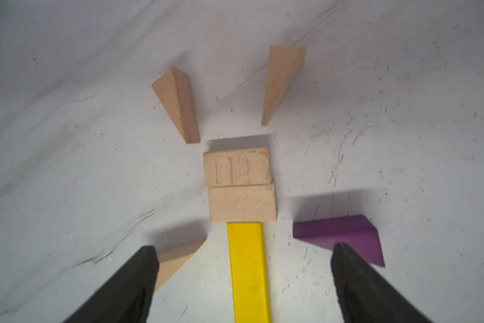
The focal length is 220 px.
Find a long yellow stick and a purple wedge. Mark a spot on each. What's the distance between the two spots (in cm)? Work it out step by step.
Long yellow stick: pixel (249, 278), depth: about 18.9 cm
Purple wedge: pixel (338, 234), depth: about 16.0 cm
Gap across the image: about 8.0 cm
Depth gap = 18.9 - 16.0 = 2.9 cm
Straight-line distance = sqrt(gap across the image^2 + depth gap^2) = sqrt(8.0^2 + 2.9^2) = 8.5 cm
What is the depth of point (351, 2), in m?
0.190
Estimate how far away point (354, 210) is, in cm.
18.4
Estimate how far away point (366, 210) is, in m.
0.182
